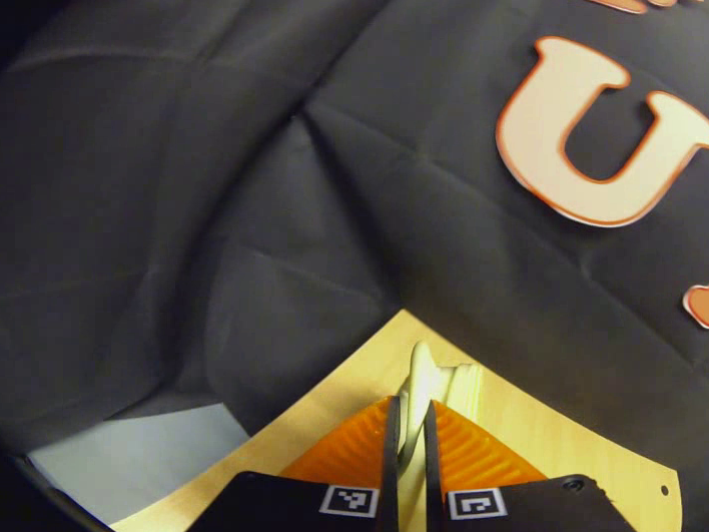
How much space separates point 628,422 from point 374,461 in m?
0.811

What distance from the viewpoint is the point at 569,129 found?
38.3 centimetres

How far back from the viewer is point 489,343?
2.015 feet

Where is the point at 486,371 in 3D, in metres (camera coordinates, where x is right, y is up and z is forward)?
(0.285, -0.271, 0.636)

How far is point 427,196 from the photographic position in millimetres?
551

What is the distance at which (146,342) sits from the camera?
0.600 metres

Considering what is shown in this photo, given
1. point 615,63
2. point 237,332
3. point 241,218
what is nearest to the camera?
point 615,63

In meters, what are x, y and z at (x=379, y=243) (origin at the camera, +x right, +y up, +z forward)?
(0.050, 0.051, 0.655)

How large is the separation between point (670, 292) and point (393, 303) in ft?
1.915

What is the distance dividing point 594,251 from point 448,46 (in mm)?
481

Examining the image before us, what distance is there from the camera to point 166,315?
0.614 metres

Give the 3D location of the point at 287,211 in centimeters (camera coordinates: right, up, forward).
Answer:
(-14.2, 12.6, 65.2)

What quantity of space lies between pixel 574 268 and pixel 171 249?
28.28 inches

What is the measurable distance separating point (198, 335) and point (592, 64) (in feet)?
3.465

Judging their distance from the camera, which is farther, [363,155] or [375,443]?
[363,155]

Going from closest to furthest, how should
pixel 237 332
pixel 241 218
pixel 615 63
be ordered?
pixel 615 63
pixel 241 218
pixel 237 332

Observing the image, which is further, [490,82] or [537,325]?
[537,325]

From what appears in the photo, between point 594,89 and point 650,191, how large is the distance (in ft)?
0.698

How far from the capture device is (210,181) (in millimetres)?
499

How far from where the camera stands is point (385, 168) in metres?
0.560

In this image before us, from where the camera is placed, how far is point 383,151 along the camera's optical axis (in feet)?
1.790

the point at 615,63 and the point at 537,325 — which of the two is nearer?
the point at 615,63

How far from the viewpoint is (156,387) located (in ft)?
2.330
